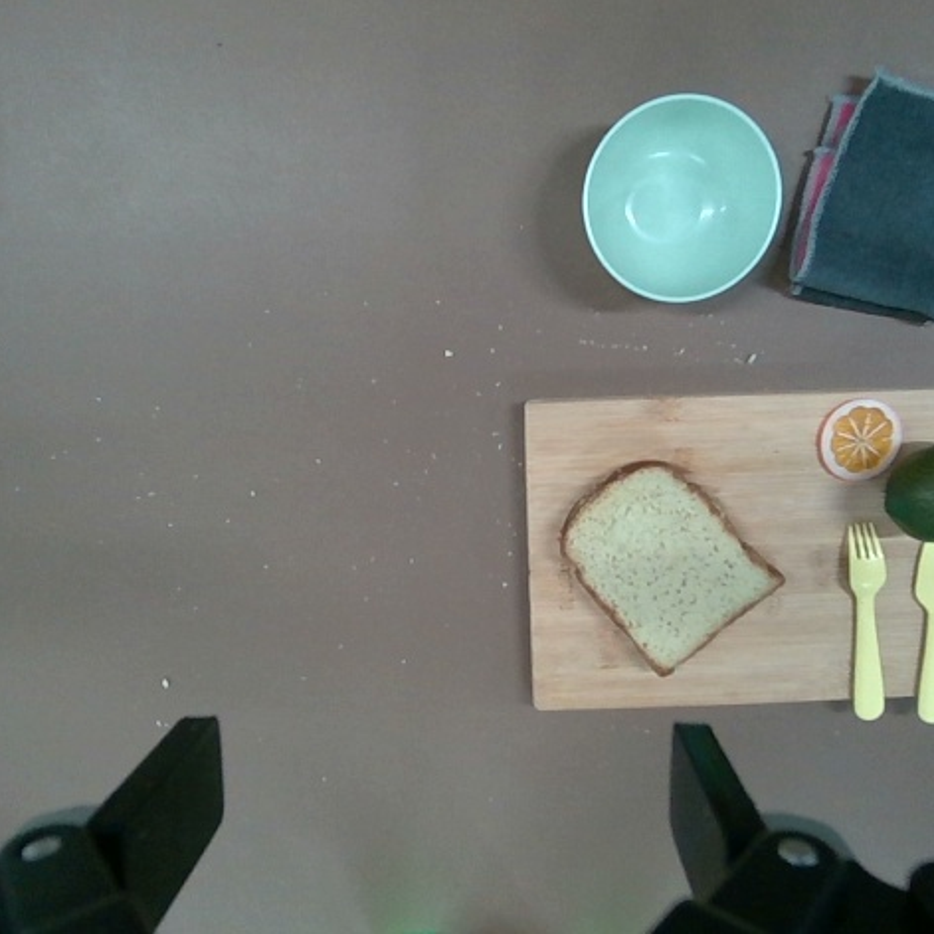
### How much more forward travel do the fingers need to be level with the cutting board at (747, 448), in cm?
37.7

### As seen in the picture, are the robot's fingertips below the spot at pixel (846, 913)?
No

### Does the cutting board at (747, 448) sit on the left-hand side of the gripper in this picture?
No

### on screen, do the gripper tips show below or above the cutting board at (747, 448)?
Below

